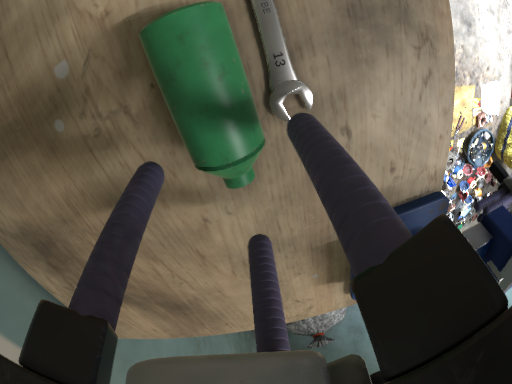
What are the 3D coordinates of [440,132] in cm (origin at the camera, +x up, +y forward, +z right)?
(5.7, 17.5, 17.6)

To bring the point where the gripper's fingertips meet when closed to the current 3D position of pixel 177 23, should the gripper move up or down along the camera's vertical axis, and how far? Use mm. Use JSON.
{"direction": "up", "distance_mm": 69}

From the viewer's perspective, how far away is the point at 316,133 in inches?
3.50

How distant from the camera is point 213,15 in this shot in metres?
0.090

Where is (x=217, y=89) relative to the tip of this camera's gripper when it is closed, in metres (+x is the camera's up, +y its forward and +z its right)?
(0.043, -0.034, -0.007)

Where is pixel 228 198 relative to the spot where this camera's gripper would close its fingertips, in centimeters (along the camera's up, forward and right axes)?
(-1.1, 5.9, -1.2)

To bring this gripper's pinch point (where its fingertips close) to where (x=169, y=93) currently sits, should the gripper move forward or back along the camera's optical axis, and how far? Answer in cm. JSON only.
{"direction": "back", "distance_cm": 3.3}

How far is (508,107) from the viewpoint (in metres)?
1.015

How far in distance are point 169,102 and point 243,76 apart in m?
0.041

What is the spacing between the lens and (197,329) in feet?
1.156

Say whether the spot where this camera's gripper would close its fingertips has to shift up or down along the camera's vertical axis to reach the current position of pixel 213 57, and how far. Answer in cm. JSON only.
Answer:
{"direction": "up", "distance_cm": 5.7}

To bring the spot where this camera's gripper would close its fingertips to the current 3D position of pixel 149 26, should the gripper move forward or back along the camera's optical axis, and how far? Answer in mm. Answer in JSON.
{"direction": "back", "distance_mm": 56}

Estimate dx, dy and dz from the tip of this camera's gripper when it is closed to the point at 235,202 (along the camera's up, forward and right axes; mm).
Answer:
(-15, 62, -6)

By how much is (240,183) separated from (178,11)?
0.347 ft

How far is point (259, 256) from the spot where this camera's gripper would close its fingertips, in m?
0.048

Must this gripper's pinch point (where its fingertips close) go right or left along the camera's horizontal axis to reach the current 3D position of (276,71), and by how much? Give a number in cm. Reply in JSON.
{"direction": "right", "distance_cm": 2.5}

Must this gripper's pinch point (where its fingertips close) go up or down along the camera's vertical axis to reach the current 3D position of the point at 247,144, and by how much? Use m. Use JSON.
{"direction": "up", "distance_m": 0.020}

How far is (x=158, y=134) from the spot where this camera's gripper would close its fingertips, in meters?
0.073

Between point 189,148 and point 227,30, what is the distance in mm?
67

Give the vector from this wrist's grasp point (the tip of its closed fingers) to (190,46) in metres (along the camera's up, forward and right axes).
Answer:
(0.060, -0.049, -0.018)
